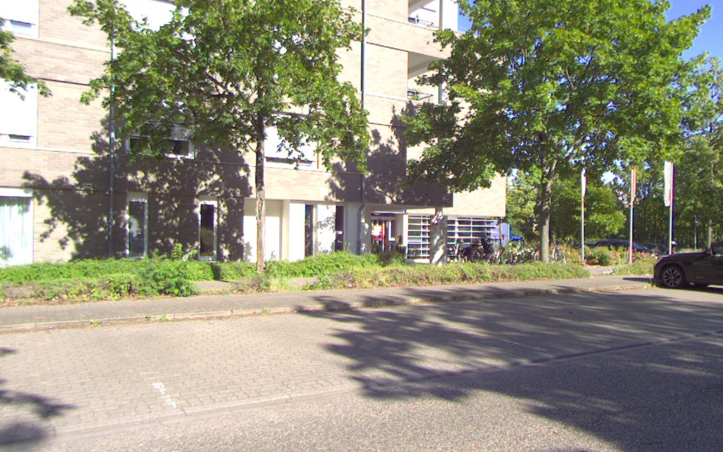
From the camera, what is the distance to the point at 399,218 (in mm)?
29207

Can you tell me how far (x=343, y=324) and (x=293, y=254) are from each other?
10872 mm

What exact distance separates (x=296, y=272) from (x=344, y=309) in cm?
568

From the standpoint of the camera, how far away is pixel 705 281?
645 inches

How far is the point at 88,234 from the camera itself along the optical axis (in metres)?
15.5

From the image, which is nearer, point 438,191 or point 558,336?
point 558,336

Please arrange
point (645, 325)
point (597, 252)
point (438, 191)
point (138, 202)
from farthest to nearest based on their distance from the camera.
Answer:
point (597, 252), point (438, 191), point (138, 202), point (645, 325)

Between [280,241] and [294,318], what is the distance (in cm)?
1063

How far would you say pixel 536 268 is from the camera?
16695 mm

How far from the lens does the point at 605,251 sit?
23840 mm

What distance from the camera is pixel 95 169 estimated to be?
1550 cm

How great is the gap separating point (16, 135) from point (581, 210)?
23.8m

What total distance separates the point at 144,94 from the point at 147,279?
3668 millimetres

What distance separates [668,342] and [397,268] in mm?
7285

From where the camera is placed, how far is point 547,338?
26.0ft

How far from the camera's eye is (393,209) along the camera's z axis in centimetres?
2958

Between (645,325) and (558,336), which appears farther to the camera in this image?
(645,325)

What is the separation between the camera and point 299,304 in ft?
33.6

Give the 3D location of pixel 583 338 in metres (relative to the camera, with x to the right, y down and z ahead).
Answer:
(3.13, 1.53, 7.93)

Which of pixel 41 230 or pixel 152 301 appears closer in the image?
pixel 152 301

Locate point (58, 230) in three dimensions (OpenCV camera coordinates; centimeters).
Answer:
(-842, 13, 1504)

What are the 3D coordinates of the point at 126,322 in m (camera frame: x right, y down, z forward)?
(-3.58, 1.41, 8.27)

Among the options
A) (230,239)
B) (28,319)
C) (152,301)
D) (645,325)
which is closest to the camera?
(28,319)
